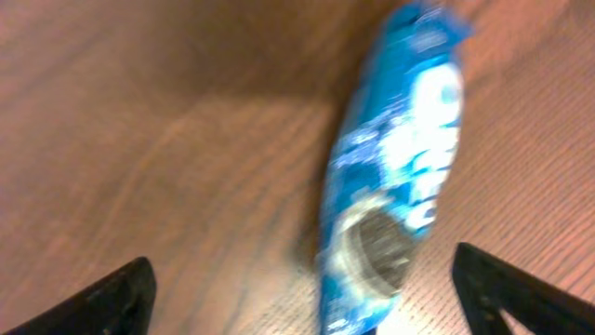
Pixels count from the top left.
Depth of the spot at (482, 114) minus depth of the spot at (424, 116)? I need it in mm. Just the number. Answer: 40
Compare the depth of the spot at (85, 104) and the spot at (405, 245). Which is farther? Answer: spot at (85, 104)
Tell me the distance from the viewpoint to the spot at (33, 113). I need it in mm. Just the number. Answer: 187
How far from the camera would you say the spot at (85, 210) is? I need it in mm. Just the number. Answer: 191
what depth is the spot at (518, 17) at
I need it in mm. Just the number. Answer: 186
